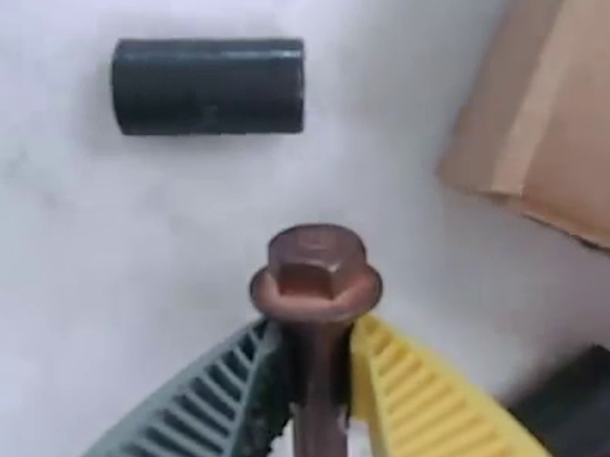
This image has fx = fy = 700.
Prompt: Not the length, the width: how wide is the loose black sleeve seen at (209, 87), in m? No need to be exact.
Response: 0.02 m, roughly.

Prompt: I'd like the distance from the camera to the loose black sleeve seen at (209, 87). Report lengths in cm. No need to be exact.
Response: 13 cm from the camera.

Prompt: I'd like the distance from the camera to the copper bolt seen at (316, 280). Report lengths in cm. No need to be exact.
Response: It's about 11 cm away.

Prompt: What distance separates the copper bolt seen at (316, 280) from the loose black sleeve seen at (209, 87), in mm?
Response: 43 mm or so.

